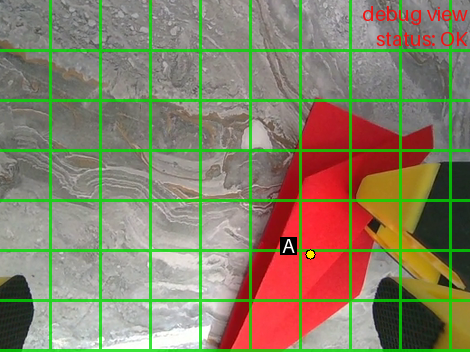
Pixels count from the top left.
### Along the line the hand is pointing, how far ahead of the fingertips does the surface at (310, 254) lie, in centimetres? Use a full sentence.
In the pointing direction, the distance still to close between the jaws and the surface at (310, 254) is 8.9 centimeters.

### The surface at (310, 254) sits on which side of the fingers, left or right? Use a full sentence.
Aligning the TCP with the surface at (310, 254) requires a shift to the right.

